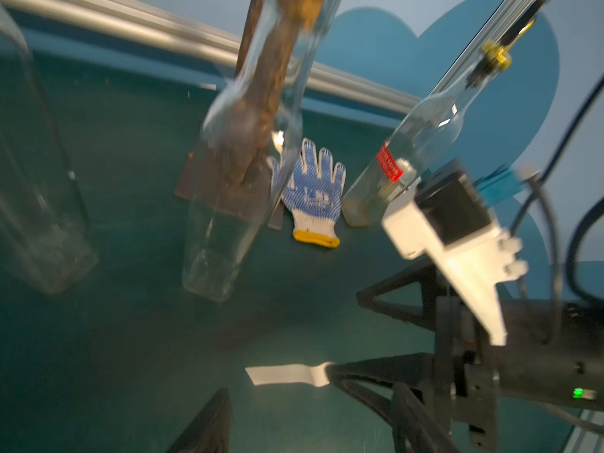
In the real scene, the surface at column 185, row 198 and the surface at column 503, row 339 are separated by 33.2 cm, point to point.
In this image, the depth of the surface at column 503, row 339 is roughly 13.4 cm.
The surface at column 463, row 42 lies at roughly 58.1 cm from the camera.
